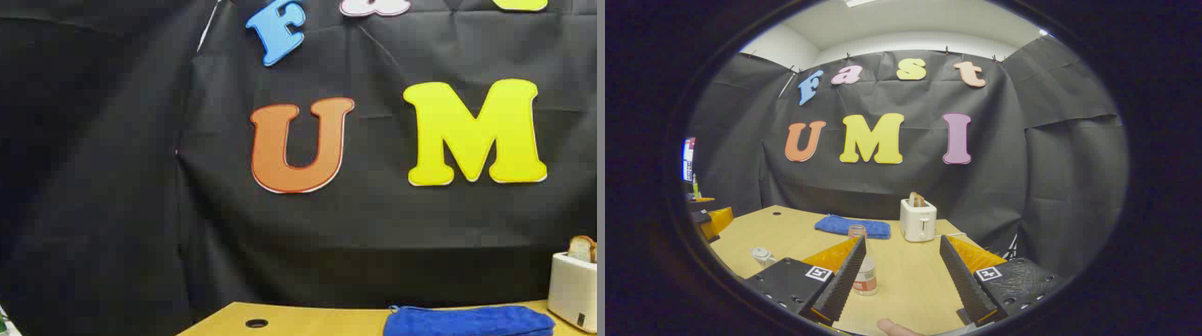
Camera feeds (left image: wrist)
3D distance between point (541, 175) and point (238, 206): 78.3 cm
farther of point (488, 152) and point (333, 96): point (333, 96)
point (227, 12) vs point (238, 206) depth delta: 33.7 cm
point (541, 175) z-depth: 59.4 cm
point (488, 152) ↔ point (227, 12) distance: 118.2 cm
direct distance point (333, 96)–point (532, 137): 54.2 cm
